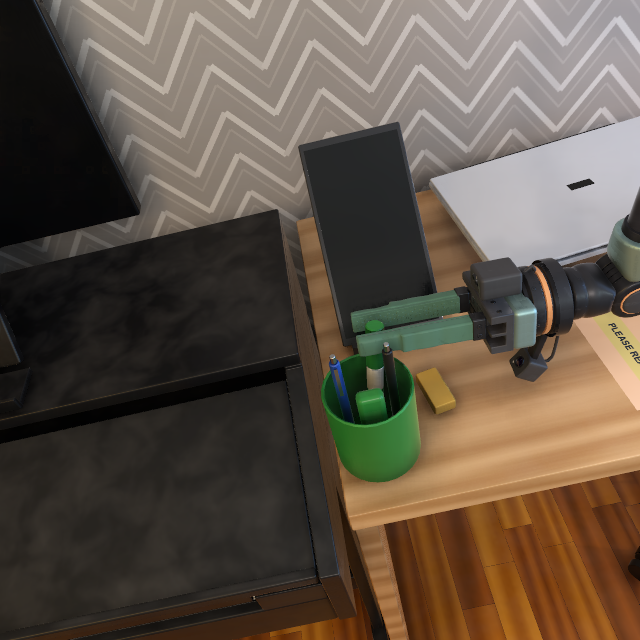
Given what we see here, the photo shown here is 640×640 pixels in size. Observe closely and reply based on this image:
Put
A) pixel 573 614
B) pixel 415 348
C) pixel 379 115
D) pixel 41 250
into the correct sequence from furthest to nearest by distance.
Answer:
pixel 573 614, pixel 41 250, pixel 379 115, pixel 415 348

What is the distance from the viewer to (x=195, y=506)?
1.977 ft

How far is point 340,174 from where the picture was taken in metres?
0.678

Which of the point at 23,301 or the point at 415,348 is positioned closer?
the point at 415,348

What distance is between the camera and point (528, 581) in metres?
1.180

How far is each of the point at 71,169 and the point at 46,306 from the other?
18.1 centimetres

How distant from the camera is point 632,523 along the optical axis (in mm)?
1220

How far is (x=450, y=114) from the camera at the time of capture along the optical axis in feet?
2.692

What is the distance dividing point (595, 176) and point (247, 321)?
18.10 inches

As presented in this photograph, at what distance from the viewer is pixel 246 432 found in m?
0.633

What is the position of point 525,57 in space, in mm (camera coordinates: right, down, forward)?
(271, -346, 778)

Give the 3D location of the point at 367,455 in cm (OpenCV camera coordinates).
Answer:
(4.3, 12.3, 53.4)

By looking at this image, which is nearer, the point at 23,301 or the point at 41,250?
the point at 23,301

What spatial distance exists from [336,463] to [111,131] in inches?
21.56

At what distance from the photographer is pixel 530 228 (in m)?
0.680

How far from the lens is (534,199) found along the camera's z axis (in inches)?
28.14

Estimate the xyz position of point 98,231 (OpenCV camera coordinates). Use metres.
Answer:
(-0.330, -0.132, 0.878)

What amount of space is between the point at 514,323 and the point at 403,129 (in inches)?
17.14

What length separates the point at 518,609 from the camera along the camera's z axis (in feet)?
3.769

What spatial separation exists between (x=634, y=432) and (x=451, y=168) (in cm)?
47.7

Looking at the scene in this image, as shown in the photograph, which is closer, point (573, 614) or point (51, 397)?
point (51, 397)

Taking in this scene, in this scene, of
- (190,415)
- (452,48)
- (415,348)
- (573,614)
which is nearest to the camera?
(415,348)

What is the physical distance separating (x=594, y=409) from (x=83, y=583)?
1.743 ft
